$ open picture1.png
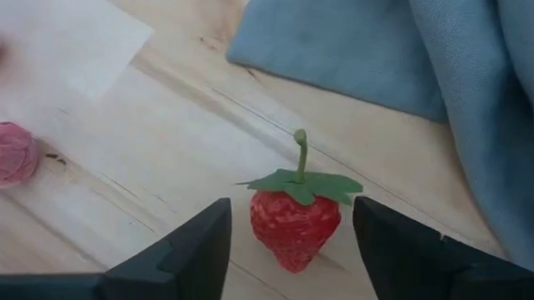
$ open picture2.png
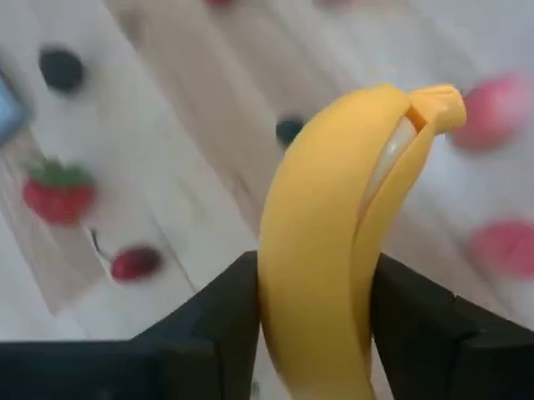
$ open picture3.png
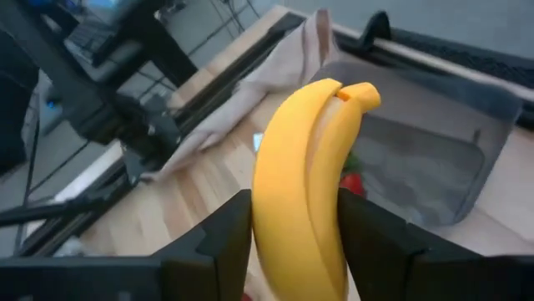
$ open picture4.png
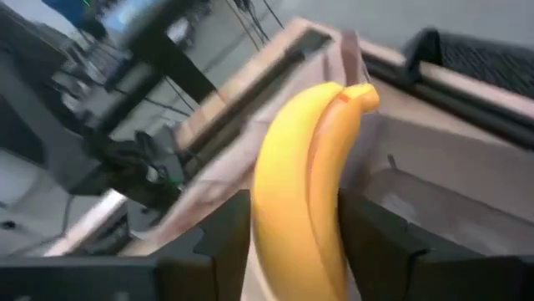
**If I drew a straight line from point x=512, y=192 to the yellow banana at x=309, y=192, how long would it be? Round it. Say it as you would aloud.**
Nine inches

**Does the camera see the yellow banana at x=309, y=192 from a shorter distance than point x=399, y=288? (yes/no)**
No

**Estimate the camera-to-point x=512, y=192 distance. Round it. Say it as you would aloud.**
Nine inches

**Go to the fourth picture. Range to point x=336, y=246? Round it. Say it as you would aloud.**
Four inches

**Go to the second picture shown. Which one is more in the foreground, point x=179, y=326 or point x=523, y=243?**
Point x=179, y=326

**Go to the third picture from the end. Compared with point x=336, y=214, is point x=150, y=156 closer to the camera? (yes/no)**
No

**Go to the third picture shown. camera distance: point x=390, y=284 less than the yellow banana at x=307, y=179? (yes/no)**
Yes

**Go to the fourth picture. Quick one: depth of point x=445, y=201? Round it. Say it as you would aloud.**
Nine inches

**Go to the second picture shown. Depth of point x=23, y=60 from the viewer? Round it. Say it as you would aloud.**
Ten inches

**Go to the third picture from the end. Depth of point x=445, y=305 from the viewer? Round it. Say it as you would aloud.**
Three inches

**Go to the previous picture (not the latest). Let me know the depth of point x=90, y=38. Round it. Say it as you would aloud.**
Thirty-two inches

